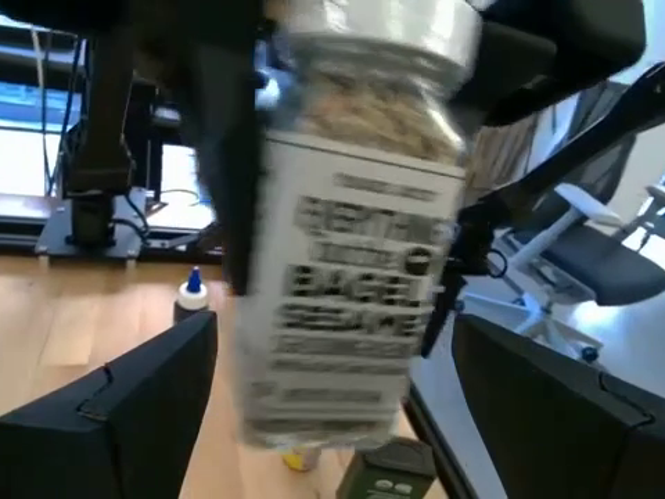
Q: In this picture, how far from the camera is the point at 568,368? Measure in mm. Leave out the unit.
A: 79
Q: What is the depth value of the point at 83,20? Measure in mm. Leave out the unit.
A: 126
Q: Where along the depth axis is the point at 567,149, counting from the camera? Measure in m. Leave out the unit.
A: 0.751
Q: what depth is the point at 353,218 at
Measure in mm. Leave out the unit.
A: 98
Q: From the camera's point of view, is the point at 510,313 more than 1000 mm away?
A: Yes
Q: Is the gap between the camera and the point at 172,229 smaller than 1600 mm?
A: Yes
